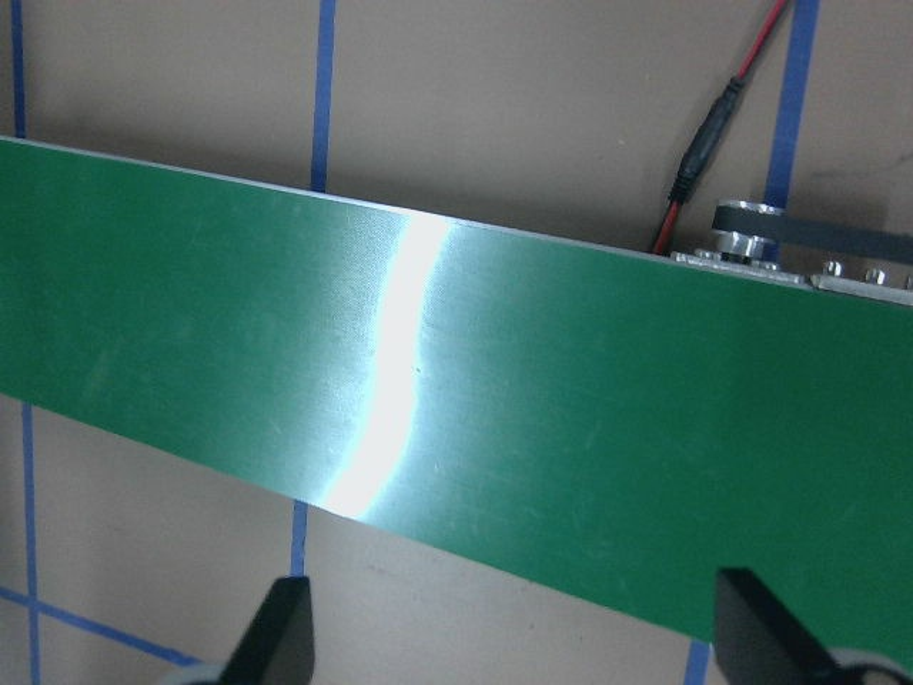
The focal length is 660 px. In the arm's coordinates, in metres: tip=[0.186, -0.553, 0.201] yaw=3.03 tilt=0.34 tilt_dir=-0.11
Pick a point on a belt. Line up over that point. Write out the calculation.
Belt: pixel (541, 430)
Where the gripper would land: (589, 455)
Gap right in the picture ~ -0.020 m
Gap up in the picture ~ 0.009 m
Picture right, in the arm's axes = (cos(yaw), sin(yaw)) = (cos(3.03), sin(3.03)) = (-0.994, 0.111)
Picture up, in the arm's axes = (-sin(yaw), cos(yaw)) = (-0.111, -0.994)
Move = gap right * picture right + gap up * picture up = -0.020 * (-0.994, 0.111) + 0.009 * (-0.111, -0.994) = (0.019, -0.011) m
Target = tip + move = (0.186, -0.553) + (0.019, -0.011) = (0.205, -0.564) m
Length of the move = sqrt(0.019**2 + (-0.011)**2) = 0.022 m
Lined up before moving (within 0.02 m)? 0.022 >= 0.02, so no
